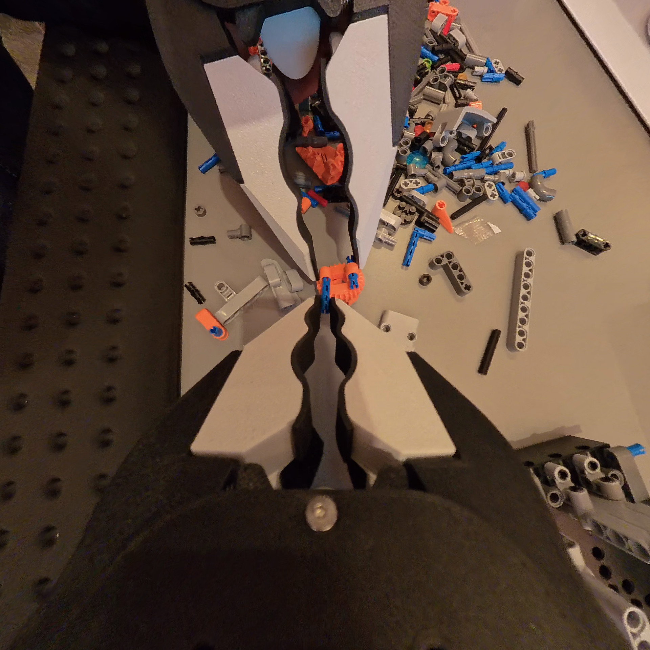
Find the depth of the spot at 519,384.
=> Approx. 17.3 centimeters
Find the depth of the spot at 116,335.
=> Approx. 15.3 centimeters
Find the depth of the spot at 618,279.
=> Approx. 18.9 centimeters
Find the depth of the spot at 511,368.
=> Approx. 17.5 centimeters
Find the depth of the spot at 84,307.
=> Approx. 15.5 centimeters
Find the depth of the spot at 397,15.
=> Approx. 9.6 centimeters
